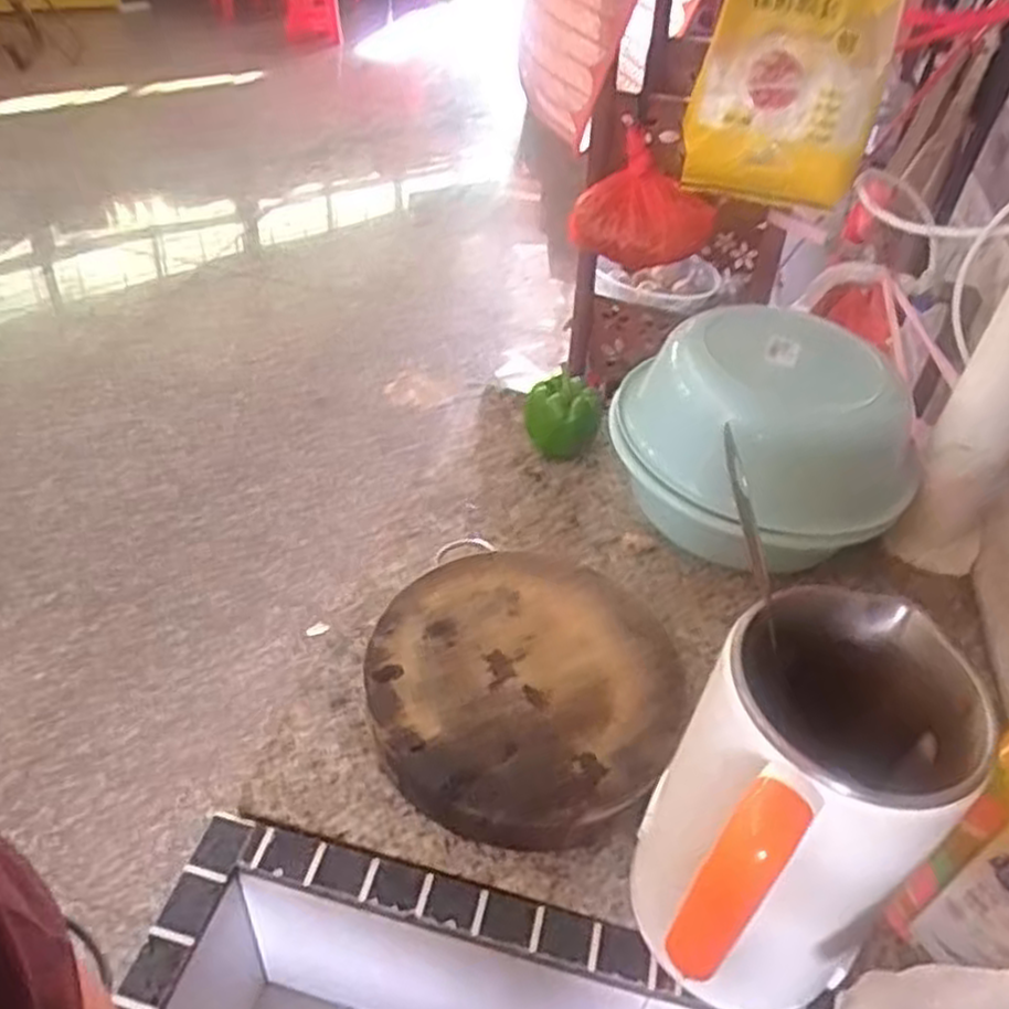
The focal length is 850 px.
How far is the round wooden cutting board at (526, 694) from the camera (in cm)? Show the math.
Opposite edges: (363, 688), (687, 688)
Actual span ~ 27.3 cm
Span in the image = 687 - 363 = 324 px
Distance from the camera = focal length * actual span / span in the image = 850 * 27.3 / 324 = 71.6 cm
